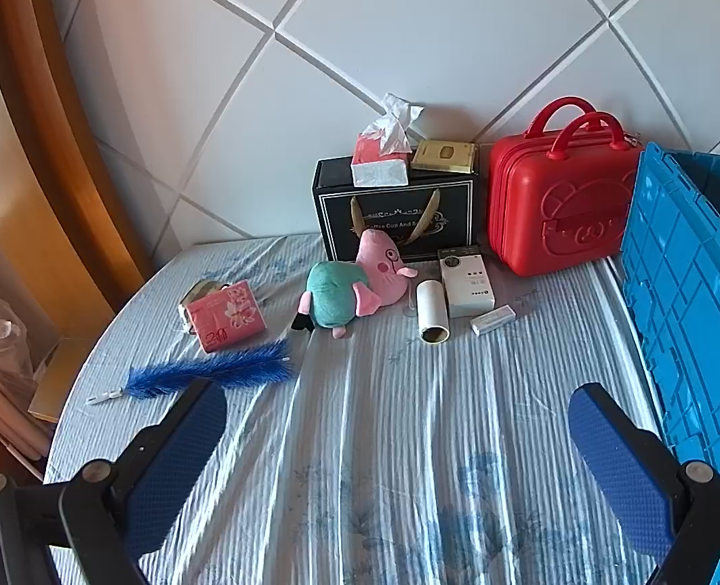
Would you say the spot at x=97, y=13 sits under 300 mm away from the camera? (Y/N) N
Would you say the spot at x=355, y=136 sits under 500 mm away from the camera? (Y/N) N
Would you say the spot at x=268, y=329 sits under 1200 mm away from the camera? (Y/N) Y
